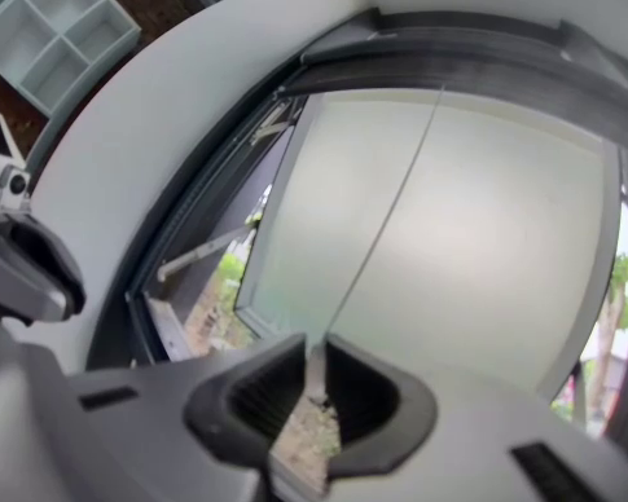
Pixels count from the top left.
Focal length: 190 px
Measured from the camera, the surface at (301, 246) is 523mm away.
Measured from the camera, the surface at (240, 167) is 461mm away.
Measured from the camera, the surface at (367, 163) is 438mm away.
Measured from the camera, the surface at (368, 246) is 425mm away.
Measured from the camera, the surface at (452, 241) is 334mm away.
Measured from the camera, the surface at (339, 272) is 457mm away.
